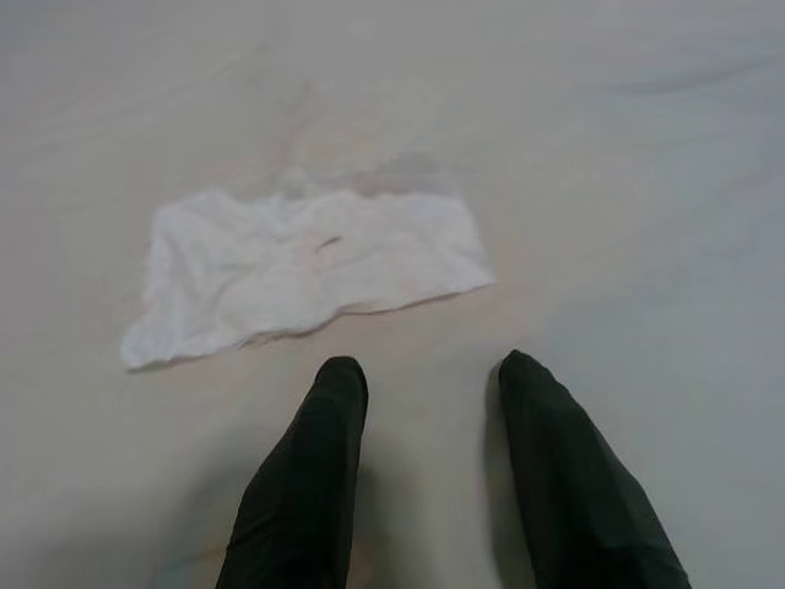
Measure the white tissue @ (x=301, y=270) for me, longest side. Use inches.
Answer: 3.2 inches.
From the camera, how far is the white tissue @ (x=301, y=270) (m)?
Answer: 0.120 meters.
